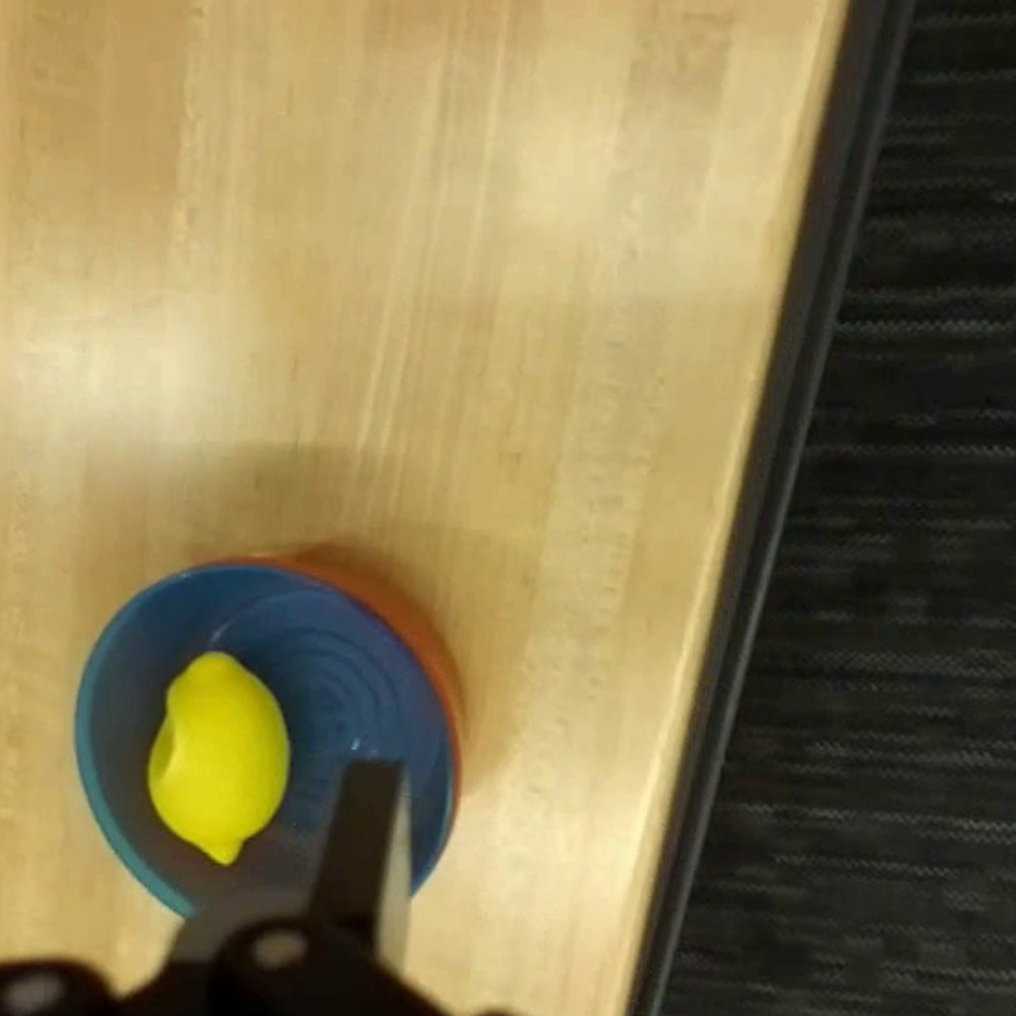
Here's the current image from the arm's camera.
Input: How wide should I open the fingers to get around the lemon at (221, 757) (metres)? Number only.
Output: 0.042
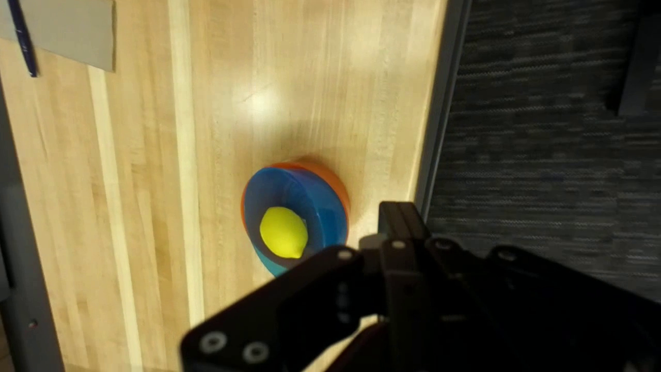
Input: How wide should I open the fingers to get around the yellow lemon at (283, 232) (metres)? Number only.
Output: 0.053
